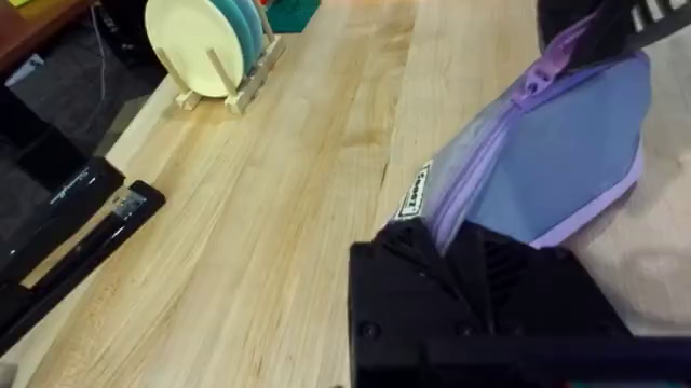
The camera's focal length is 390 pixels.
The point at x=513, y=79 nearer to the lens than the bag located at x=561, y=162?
no
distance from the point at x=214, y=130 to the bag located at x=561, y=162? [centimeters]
33.4 cm
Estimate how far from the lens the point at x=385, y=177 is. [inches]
13.0 in
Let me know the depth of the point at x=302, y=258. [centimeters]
29.9 cm
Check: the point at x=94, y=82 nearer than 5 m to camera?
yes
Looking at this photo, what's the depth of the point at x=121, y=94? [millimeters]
2161 mm
